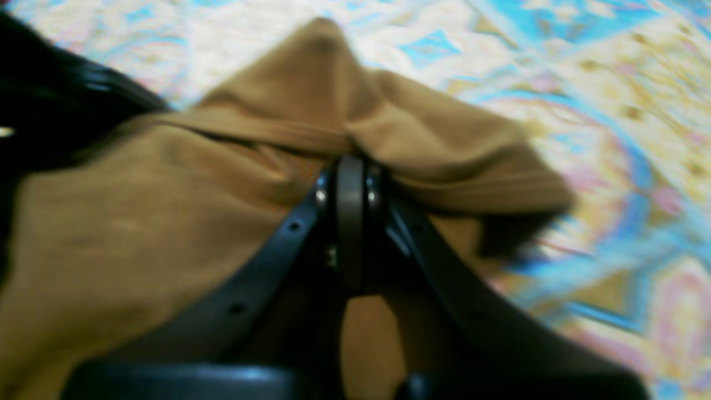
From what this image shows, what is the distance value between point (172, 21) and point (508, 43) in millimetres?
223

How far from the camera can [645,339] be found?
8.6 cm

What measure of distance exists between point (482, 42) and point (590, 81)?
0.05 m

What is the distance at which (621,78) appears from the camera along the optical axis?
0.13 metres

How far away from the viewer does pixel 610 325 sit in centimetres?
8.9

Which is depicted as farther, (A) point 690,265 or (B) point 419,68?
(B) point 419,68

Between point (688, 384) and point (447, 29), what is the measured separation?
0.17 meters

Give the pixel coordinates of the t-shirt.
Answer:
[139,221]

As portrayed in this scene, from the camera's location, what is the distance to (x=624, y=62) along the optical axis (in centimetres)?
13.5

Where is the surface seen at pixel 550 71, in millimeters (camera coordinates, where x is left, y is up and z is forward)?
(-91, 60, 140)

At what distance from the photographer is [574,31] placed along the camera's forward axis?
14.8cm

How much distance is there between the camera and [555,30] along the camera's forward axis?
0.494ft

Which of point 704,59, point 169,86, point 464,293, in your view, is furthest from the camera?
point 169,86

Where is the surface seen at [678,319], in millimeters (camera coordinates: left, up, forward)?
(-94, -35, 87)

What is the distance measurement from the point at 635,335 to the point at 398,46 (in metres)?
0.15

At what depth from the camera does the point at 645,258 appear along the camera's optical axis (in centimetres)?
9.7

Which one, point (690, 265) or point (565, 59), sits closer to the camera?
point (690, 265)

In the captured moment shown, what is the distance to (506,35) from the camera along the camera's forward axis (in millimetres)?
151
